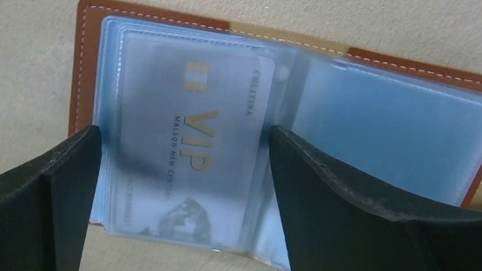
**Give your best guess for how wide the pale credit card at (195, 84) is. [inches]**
Approx. 2.2 inches

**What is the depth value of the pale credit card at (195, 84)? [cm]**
Approx. 14.1 centimetres

